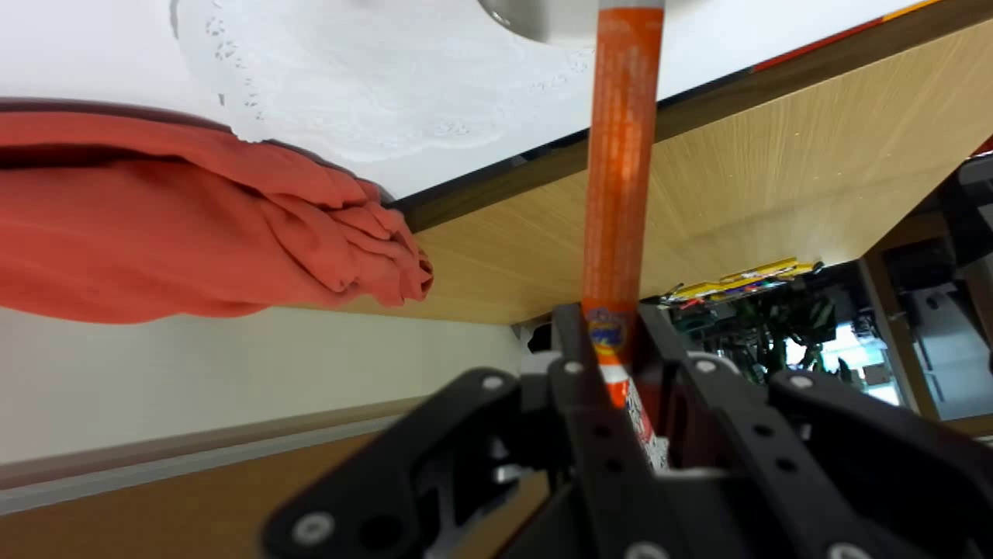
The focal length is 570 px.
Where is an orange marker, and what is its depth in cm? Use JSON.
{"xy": [629, 24], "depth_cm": 13.3}
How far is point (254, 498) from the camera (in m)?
0.684
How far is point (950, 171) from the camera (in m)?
0.887
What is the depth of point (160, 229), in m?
0.344
